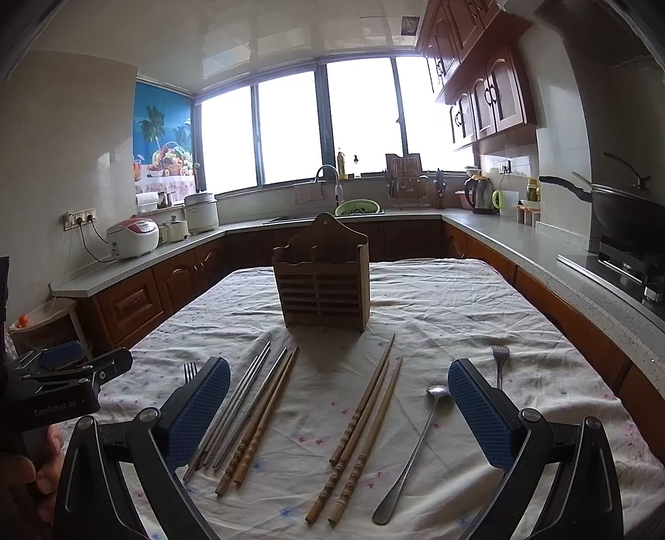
The spot at pixel (398, 317) has a depth from the camera of 17.6 inches.
The camera is separated from the spot at pixel (287, 254) by 18.0 inches.
The estimated depth of the spot at pixel (386, 286) from the camera is 23.1 inches.
For the spot at pixel (254, 472) versus the spot at pixel (517, 205), closer to the camera is the spot at pixel (254, 472).
Seen from the camera, the spot at pixel (416, 321) lies at a depth of 16.7 inches.
From the viewpoint of this photo, the spot at pixel (362, 161) is 84.3 inches away.
